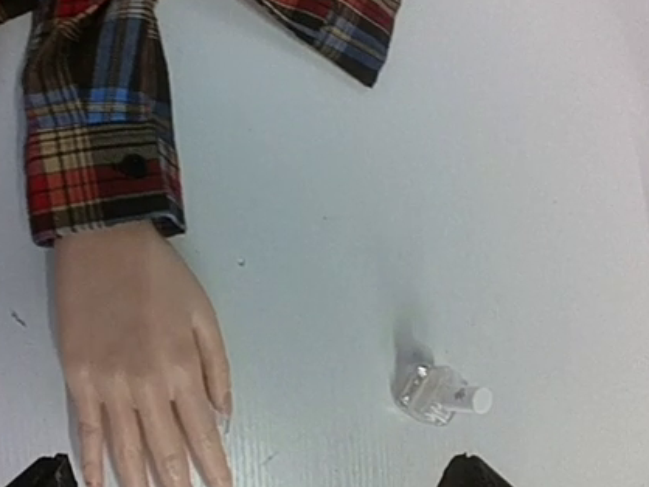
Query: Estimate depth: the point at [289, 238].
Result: The camera is 32.3 cm from the point at [289, 238].
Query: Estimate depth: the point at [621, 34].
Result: The camera is 54.3 cm from the point at [621, 34].
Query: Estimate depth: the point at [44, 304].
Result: The camera is 25.7 cm from the point at [44, 304].
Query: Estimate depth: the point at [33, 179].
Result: The camera is 22.1 cm from the point at [33, 179].
